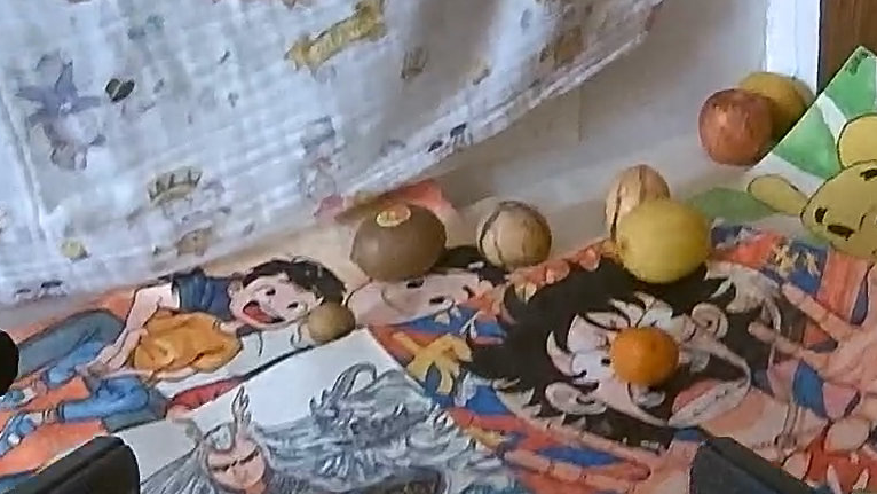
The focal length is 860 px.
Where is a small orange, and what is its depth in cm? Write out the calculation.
Location: (642, 357)
Opposite edges: (609, 357), (679, 357)
Apparent size = 679 − 609 = 70 px
True size ≈ 3.9 cm
Depth = focal length × true size / apparent size = 860 × 3.9 / 70 = 47.9 cm
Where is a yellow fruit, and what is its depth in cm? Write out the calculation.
Location: (662, 242)
Opposite edges: (618, 255), (708, 225)
Apparent size = √((708 − 618)² + (255 − 225)²) = 95 px
True size ≈ 6.2 cm
Depth = focal length × true size / apparent size = 860 × 6.2 / 95 = 56.1 cm
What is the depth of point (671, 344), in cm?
45.2
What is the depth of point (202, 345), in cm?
54.1
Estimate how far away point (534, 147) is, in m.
0.690
